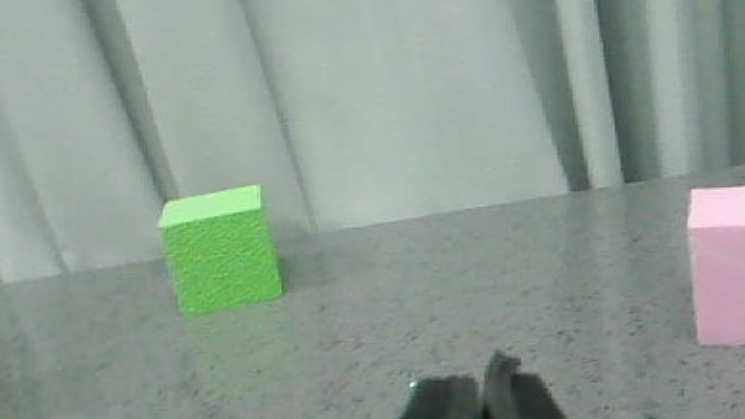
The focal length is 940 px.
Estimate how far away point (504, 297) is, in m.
0.535
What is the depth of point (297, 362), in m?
0.488
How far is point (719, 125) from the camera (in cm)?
74.8
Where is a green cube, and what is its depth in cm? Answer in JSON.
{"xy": [217, 238], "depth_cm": 56.5}
